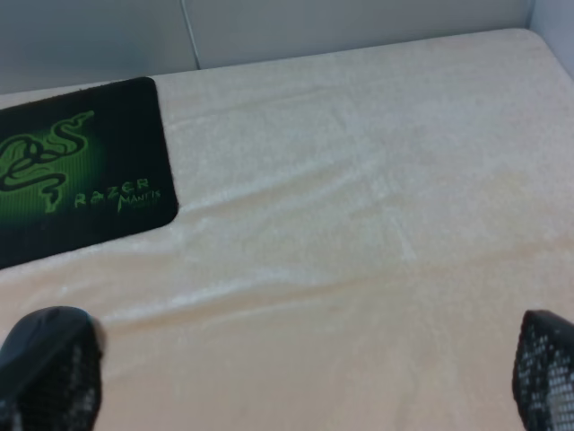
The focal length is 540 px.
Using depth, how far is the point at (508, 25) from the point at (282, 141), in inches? Roughly 13.0 inches.
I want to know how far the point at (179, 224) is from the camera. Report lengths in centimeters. Maybe 49.8 centimeters.
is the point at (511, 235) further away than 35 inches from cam no
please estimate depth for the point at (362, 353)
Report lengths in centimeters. I'd say 39.7 centimeters.
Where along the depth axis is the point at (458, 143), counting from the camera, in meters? 0.536 meters or so.
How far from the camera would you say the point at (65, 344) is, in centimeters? The camera is 11.4 centimeters from the point at (65, 344).
